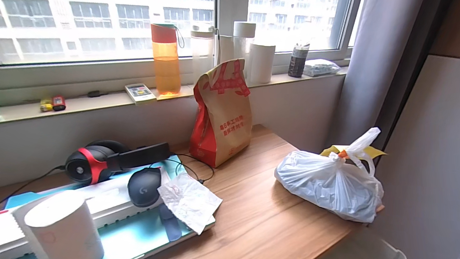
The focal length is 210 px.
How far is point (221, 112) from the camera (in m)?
0.563
